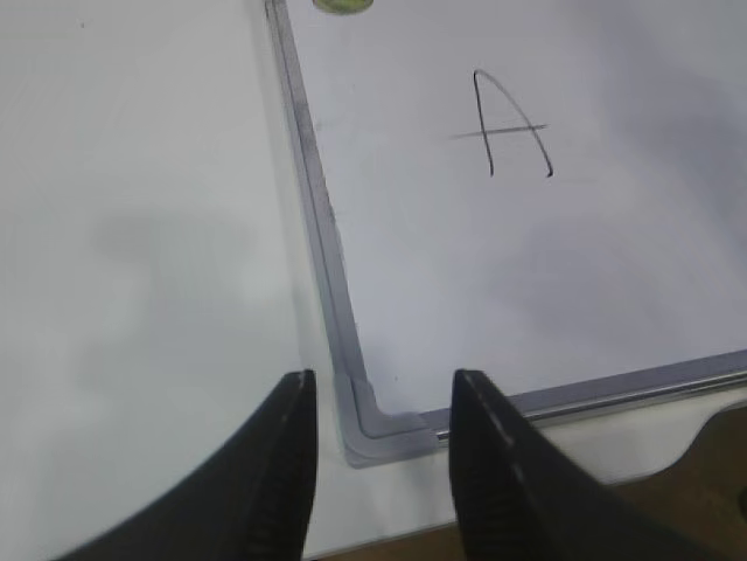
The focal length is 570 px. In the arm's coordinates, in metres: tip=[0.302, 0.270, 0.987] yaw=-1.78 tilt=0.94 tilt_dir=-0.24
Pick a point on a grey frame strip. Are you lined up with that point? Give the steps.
Grey frame strip: pixel (377, 437)
Where the gripper would land if it went straight down: (363, 545)
Gap right in the image ~ 0.007 m
Gap up in the image ~ 0.054 m
Image right, in the arm's axes = (cos(yaw), sin(yaw)) = (cos(-1.78), sin(-1.78)) = (-0.208, -0.978)
Image up, in the arm's axes = (-sin(yaw), cos(yaw)) = (0.978, -0.208)
Move = gap right * image right + gap up * image up = 0.007 * (-0.208, -0.978) + 0.054 * (0.978, -0.208) = (0.051, -0.018) m
Goal = tip + move = (0.302, 0.270) + (0.051, -0.018) = (0.353, 0.252) m
Distance to move = sqrt(0.051**2 + (-0.018)**2) = 0.054 m
Lined up (within 0.02 m)? 0.054 >= 0.02, so no
